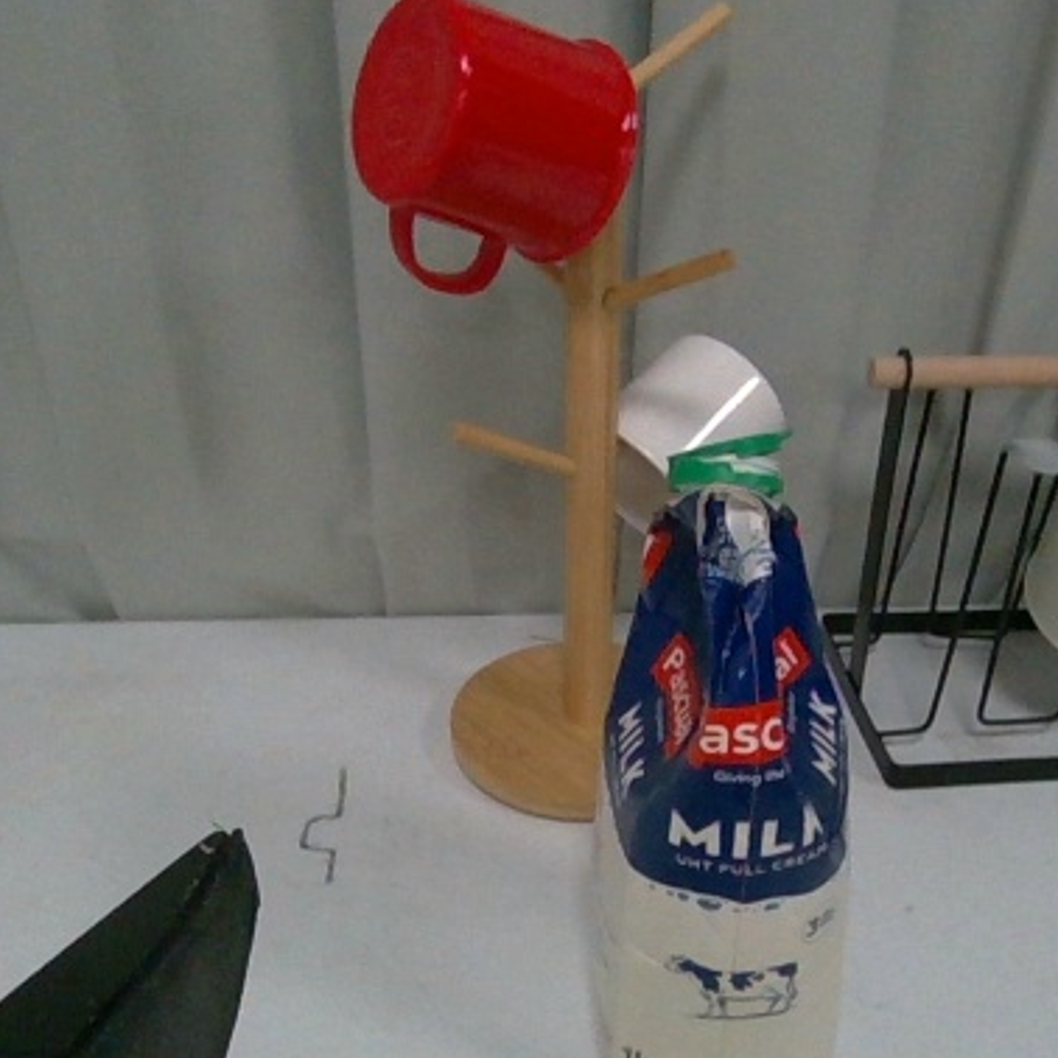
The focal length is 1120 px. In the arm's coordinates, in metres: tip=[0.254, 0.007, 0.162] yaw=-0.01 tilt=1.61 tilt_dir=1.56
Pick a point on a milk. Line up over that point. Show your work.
Milk: pixel (723, 841)
Spot straight below the gripper: below the image
Error right in the image ≈ 0.030 m
Error up in the image ≈ 0.139 m
Image right, in the arm's axes = (cos(yaw), sin(yaw)) = (cos(-0.01), sin(-0.01)) = (1.000, -0.010)
Image up, in the arm's axes = (-sin(yaw), cos(yaw)) = (0.010, 1.000)
Move = error right * image right + error up * image up = 0.030 * (1.000, -0.010) + 0.139 * (0.010, 1.000) = (0.031, 0.139) m
Target = tip + move = (0.254, 0.007) + (0.031, 0.139) = (0.285, 0.146) m
Length of the move = sqrt(0.031^2 + 0.139^2) = 0.142 m
Lined up before the move (within 0.02 m)? 0.142 >= 0.02, so no
